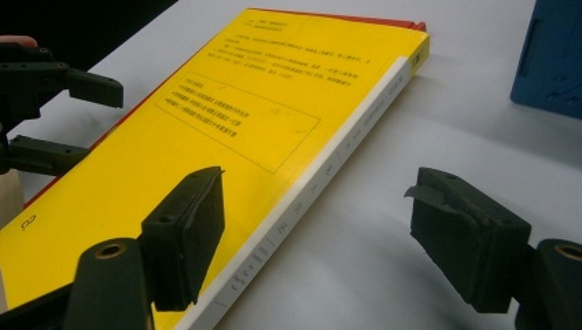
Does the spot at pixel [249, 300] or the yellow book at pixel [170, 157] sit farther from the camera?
the yellow book at pixel [170, 157]

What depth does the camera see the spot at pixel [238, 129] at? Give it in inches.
6.3 inches

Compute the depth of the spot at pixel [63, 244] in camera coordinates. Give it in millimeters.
155 millimeters

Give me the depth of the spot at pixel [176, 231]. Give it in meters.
0.063 meters

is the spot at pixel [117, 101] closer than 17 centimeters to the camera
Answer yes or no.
no

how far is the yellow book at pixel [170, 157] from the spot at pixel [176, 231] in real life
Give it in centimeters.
11.1 centimeters

